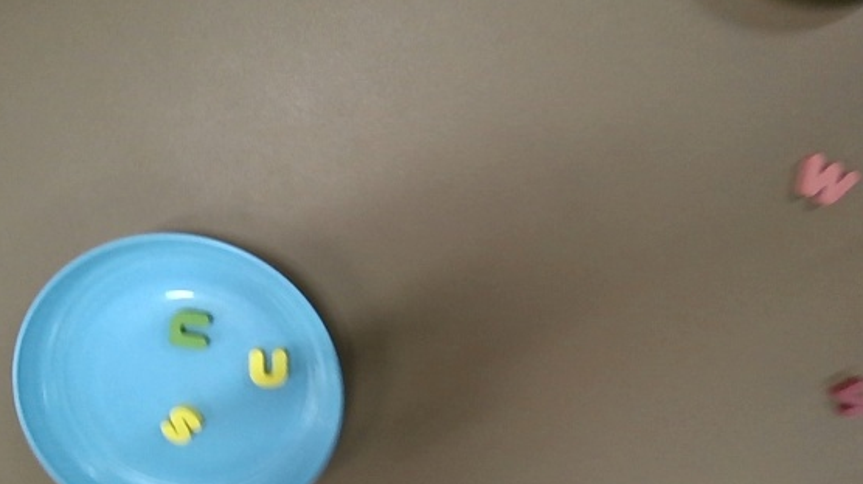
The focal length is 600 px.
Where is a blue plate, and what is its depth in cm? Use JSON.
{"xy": [148, 328], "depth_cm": 37.1}
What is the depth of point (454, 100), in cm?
35.2
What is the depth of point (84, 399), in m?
0.377
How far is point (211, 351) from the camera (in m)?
0.377
